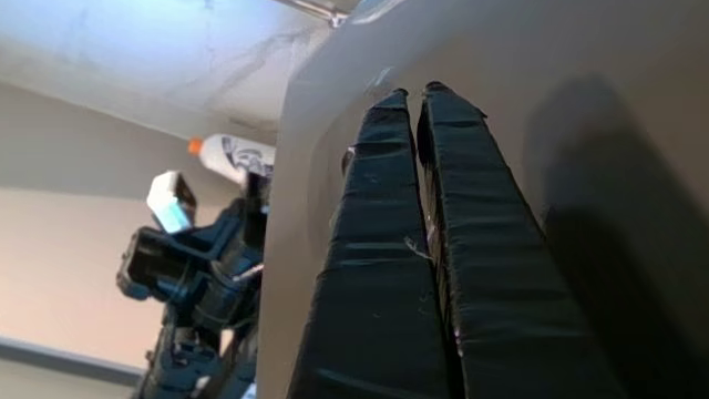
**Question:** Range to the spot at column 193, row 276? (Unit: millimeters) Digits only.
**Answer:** 660

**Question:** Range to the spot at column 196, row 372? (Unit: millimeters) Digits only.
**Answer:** 718

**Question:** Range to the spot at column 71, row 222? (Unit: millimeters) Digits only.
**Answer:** 1204

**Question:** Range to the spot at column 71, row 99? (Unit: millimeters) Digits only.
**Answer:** 1375

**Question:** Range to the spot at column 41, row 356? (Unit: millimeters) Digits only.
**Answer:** 1059

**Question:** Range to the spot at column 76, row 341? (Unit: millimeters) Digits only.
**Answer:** 1081

